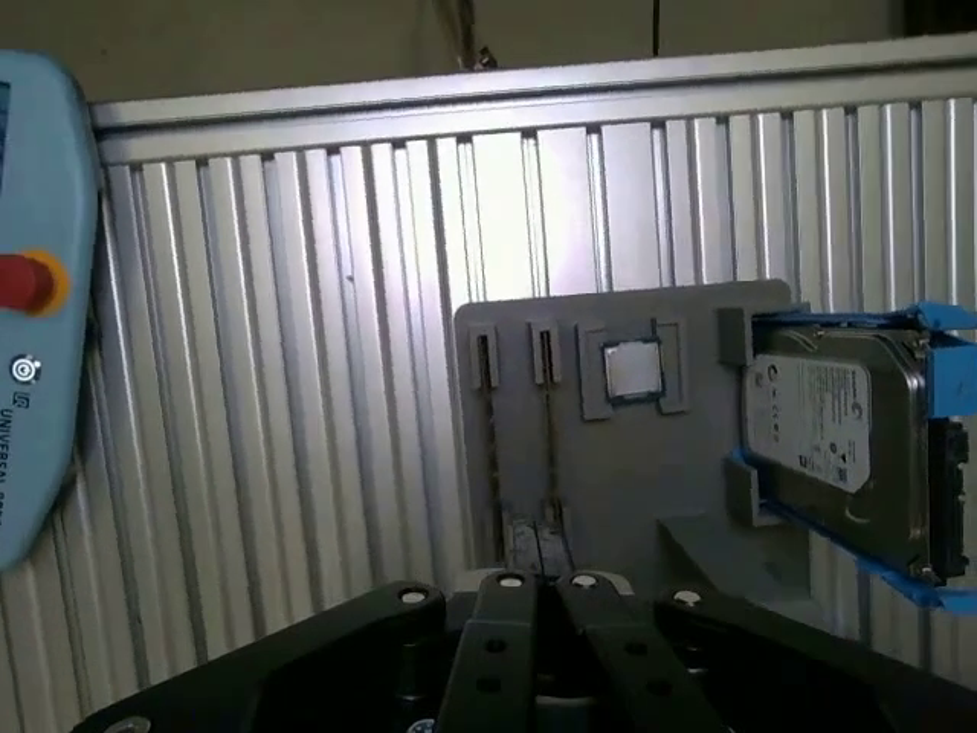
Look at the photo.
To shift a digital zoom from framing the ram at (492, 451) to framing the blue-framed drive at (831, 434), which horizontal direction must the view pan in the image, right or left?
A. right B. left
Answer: A
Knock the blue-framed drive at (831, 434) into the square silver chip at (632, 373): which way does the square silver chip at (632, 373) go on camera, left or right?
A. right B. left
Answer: B
